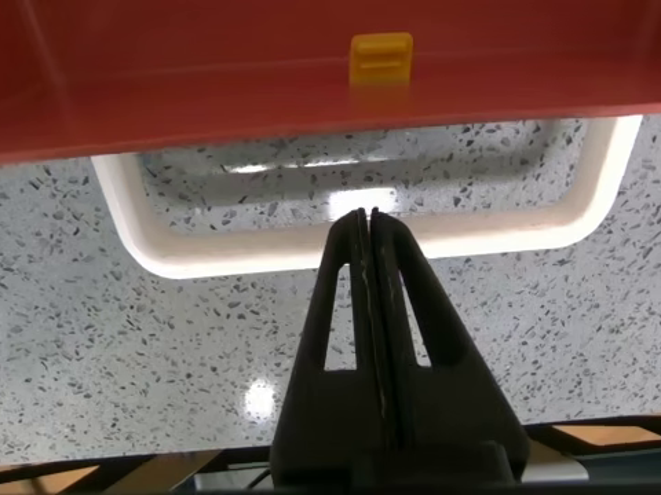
> If you stretched a string from point 15,264 straight to point 438,213, how long would it be? No need to be exact. Reply in plain English.
Close to 6 in.
> Does point 148,178 appear closer to the camera than the small yellow clip at 380,58 in this picture? (yes/no)
no
> Depth order question: does point 606,473 come after point 8,377 going away from the camera? (yes/no)
yes
> does point 64,73 exceed 10 in in distance from the camera
(yes/no)
no
> Need the closer of point 355,400 and point 15,264 to the camera. Reply in plain English.
Point 355,400.
> Give the depth of point 438,213 relative to the camera. No need to be exact. Reply in plain English.
7 in, roughly.
> The small yellow clip at 380,58 from point 606,473, distance? No need to be exact. Reply in plain English.
14 in
